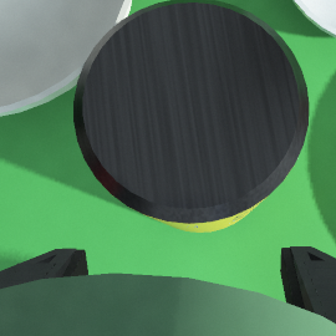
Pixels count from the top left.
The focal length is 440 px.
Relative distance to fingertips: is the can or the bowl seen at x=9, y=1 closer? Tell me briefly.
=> The can is closer.
